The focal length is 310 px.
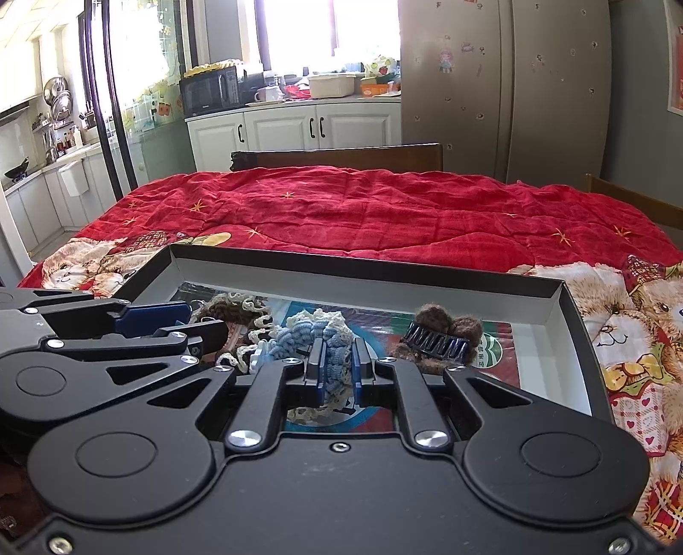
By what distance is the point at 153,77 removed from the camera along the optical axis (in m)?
1.522

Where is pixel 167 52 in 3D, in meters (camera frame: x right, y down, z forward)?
(-1.160, -1.463, 1.545)

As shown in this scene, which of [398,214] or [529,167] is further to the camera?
[529,167]

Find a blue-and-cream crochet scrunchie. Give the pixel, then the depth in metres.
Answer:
[318, 331], 0.140 metres

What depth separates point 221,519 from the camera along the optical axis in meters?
0.034

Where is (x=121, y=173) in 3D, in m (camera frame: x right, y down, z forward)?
(-1.265, -0.551, 1.471)

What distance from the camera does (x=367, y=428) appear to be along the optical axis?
148 mm

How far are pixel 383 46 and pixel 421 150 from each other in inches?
60.04

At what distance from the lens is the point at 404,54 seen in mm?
985

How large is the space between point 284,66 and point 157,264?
2.102 meters

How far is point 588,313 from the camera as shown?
19.6 cm

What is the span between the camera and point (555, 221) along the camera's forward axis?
1.035 ft

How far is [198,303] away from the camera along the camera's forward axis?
0.769ft

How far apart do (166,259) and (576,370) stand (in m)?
0.317

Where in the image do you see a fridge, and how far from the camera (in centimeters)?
(504,86), 94.4 centimeters

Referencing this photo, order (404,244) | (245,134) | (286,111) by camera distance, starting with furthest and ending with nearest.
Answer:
(245,134) → (286,111) → (404,244)

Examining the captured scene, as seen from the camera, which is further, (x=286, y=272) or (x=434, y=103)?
(x=434, y=103)

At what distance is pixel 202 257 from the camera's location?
25.0cm

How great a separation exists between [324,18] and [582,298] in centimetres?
215.5
